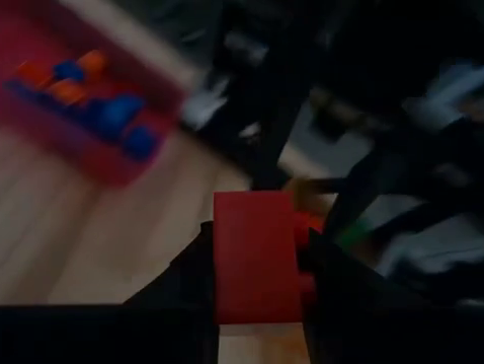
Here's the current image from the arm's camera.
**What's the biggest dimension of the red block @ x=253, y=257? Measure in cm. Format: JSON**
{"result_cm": 3}

